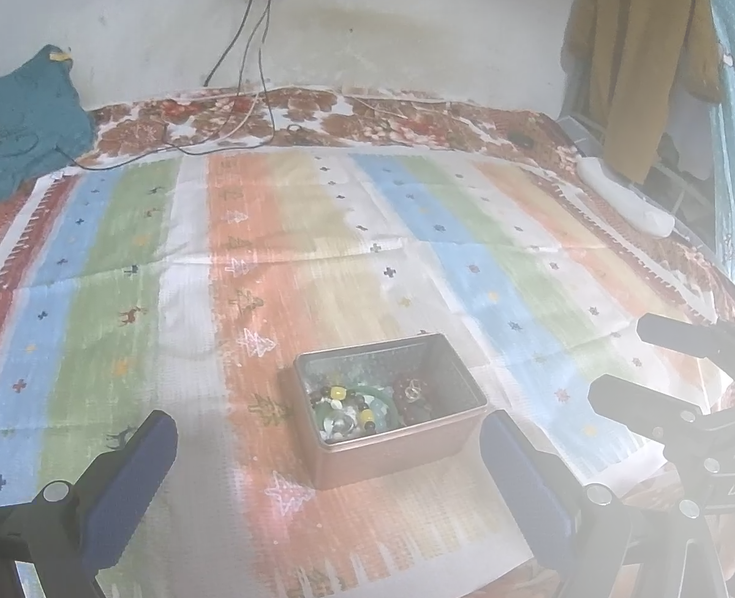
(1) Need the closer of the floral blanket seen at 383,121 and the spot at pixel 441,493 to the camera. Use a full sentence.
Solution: Of the floral blanket seen at 383,121 and the spot at pixel 441,493, the lower depth value goes to the spot at pixel 441,493.
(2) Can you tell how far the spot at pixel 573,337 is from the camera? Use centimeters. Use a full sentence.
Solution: The image puts the spot at pixel 573,337 at a depth of 47.8 centimetres.
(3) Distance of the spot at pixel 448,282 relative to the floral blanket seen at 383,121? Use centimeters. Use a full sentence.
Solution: The distance separating the floral blanket seen at 383,121 and the spot at pixel 448,282 is roughly 68.6 centimetres.
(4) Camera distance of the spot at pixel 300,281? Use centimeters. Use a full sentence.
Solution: The distance from the camera to the spot at pixel 300,281 is 46.7 centimetres.
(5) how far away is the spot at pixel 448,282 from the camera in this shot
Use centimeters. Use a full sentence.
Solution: The image puts the spot at pixel 448,282 at a depth of 51.3 centimetres.
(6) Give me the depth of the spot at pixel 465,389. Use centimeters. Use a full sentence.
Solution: In this image, the depth of the spot at pixel 465,389 is roughly 31.0 centimetres.
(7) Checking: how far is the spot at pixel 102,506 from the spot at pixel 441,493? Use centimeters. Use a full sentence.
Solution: The straight-line distance between the spot at pixel 102,506 and the spot at pixel 441,493 is 27.8 centimetres.
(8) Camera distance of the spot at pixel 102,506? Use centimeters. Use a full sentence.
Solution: The spot at pixel 102,506 sits 5.8 centimetres from the camera.
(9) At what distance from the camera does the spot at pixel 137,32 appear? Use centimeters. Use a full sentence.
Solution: The spot at pixel 137,32 is at a depth of 73.6 centimetres.
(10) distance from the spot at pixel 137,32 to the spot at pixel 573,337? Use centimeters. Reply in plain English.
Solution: Straight-line distance, the spot at pixel 137,32 to the spot at pixel 573,337: 128.1 centimetres.
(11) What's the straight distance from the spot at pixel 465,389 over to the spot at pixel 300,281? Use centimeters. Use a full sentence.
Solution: Going straight from the spot at pixel 465,389 to the spot at pixel 300,281 covers 25.1 centimetres.
